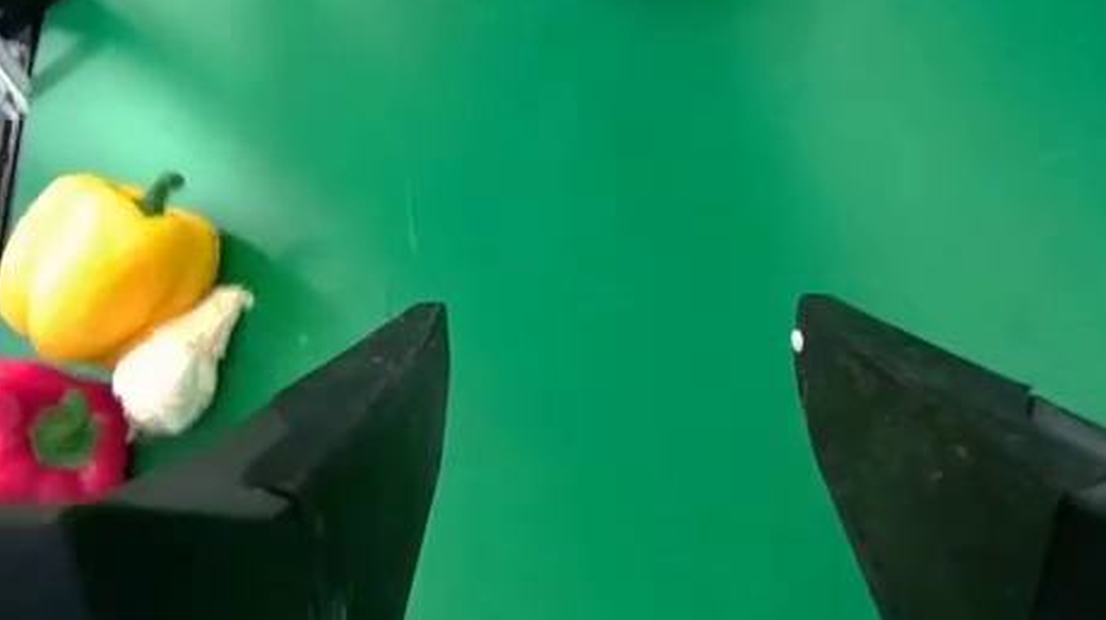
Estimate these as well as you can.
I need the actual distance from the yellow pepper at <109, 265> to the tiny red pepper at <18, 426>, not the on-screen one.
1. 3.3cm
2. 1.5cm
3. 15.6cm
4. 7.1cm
4.
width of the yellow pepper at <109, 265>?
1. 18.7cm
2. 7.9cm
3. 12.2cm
2.
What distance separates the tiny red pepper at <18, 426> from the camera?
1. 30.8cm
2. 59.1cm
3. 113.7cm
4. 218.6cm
1.
